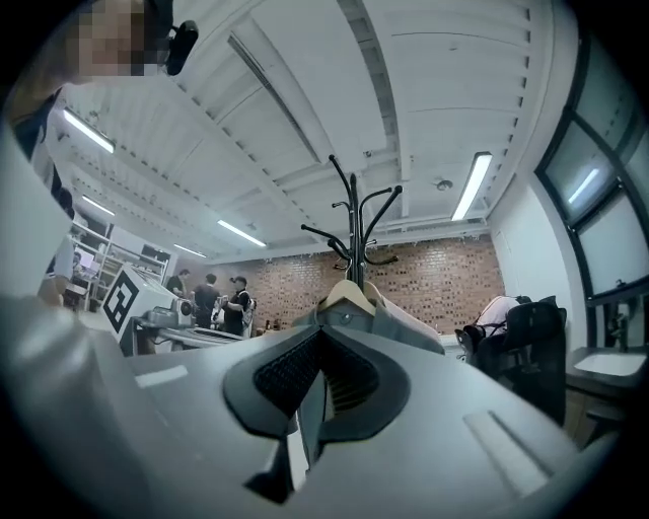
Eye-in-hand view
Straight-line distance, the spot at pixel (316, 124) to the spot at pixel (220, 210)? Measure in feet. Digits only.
8.8
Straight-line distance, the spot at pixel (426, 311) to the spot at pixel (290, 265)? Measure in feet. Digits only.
9.7
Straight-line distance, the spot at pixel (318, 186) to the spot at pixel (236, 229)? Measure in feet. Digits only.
5.9
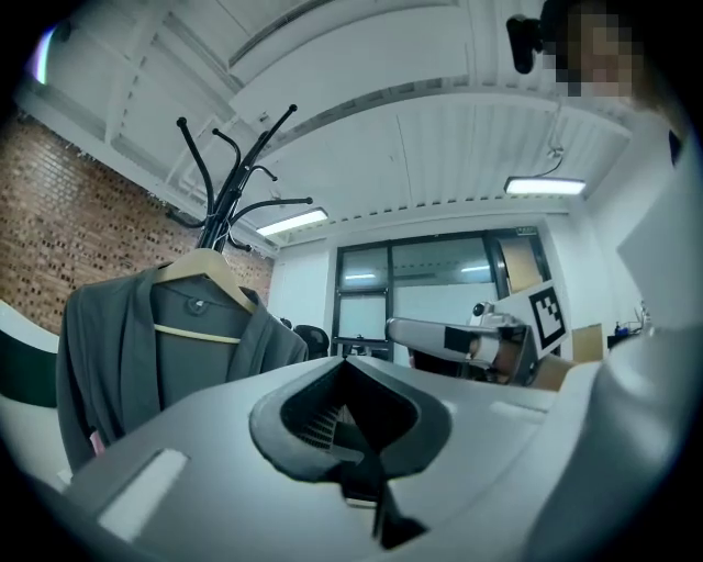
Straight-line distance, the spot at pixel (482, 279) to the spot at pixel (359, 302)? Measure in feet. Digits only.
6.5
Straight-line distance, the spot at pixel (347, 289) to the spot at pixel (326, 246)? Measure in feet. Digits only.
2.8
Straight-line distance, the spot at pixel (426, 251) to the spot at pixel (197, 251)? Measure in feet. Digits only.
9.4
